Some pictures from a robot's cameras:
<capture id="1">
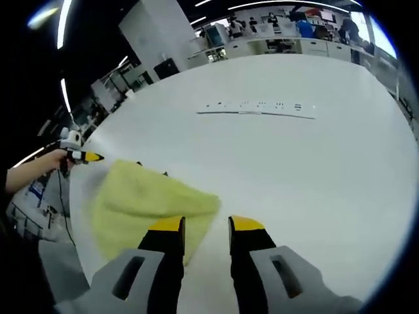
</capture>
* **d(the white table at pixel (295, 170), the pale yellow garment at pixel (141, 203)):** 25.9 cm
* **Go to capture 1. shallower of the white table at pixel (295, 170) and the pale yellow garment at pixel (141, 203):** The white table
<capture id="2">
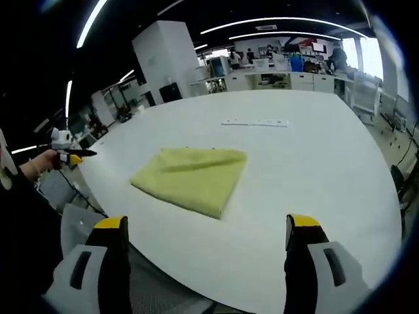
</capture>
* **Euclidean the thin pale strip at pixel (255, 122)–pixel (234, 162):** 26.3 cm
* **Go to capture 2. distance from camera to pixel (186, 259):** 21.6 cm
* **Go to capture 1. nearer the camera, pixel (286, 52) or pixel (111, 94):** Pixel (286, 52)
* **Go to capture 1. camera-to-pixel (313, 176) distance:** 14.5 cm
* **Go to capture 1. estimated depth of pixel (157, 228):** 8.7 cm
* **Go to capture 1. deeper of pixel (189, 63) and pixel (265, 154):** Pixel (189, 63)
